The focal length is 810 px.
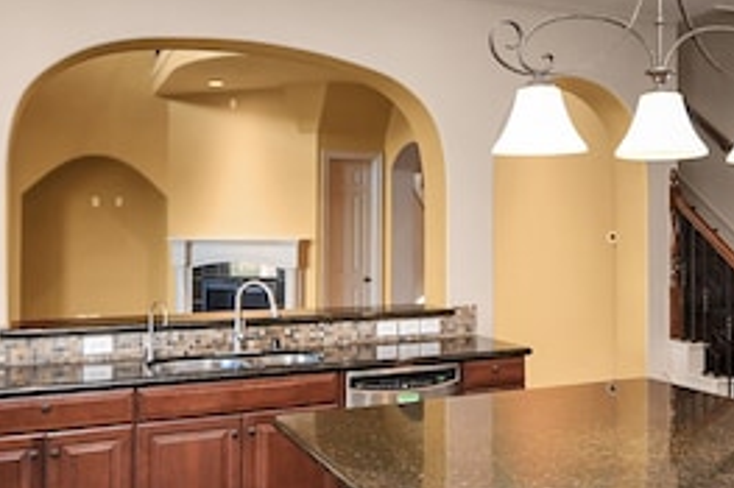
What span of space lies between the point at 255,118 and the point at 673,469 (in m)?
6.99

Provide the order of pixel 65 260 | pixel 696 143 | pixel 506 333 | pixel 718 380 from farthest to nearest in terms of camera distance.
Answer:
pixel 65 260
pixel 506 333
pixel 718 380
pixel 696 143

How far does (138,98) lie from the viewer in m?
8.41

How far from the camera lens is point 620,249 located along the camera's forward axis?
5.28m

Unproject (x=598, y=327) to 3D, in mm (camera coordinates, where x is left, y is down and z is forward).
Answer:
(-1627, 579, 5644)

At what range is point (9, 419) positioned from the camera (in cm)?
323

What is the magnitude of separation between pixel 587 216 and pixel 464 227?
150cm

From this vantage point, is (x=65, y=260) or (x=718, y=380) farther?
(x=65, y=260)

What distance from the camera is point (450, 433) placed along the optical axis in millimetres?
2350

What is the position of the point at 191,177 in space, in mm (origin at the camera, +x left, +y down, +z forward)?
(1808, -706, 8526)

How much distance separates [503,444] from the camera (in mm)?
2220

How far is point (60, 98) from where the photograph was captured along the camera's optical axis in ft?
26.8

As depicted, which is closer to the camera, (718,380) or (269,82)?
(718,380)

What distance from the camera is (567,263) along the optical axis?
583 cm

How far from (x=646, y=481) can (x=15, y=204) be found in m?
3.64

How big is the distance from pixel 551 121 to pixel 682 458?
3.03 ft

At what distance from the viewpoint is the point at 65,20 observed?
3.77 meters

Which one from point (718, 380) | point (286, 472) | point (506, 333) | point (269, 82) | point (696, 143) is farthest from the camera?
point (269, 82)

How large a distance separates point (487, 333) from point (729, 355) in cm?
155

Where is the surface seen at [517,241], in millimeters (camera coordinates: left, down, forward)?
(-1125, -27, 5988)

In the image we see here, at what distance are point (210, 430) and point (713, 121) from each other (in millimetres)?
4795

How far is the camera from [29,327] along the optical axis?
3.81 metres

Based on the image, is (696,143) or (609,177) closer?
(696,143)
